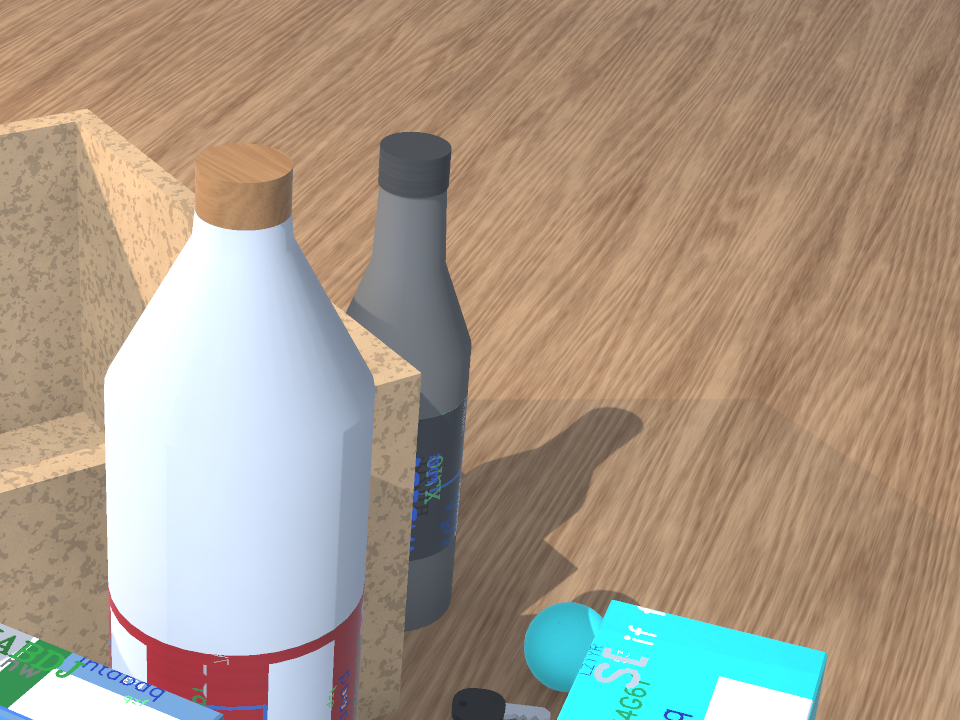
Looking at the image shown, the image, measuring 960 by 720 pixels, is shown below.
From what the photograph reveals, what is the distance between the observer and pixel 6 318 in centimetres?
101.3

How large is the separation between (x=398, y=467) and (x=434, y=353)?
0.069 metres

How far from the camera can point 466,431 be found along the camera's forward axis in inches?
42.69

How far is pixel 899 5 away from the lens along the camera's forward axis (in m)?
1.765

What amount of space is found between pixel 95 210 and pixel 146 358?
0.382 m

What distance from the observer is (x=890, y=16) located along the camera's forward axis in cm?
173.7

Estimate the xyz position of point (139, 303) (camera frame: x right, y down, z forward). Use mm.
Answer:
(-166, -28, 974)

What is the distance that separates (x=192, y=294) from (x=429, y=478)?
287 mm

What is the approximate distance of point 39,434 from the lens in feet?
3.427

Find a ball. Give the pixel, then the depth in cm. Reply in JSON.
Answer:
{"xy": [560, 643], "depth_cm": 87.3}

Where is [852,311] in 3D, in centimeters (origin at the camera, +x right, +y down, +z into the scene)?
(23.1, -3.0, 124.2)

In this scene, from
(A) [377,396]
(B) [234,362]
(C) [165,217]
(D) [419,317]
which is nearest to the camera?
(B) [234,362]

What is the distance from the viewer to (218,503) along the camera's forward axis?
24.58 inches

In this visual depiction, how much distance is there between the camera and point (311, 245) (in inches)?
49.89

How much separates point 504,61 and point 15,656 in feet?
3.322

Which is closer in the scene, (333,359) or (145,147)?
(333,359)

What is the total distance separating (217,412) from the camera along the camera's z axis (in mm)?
615

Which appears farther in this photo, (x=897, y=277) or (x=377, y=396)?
(x=897, y=277)
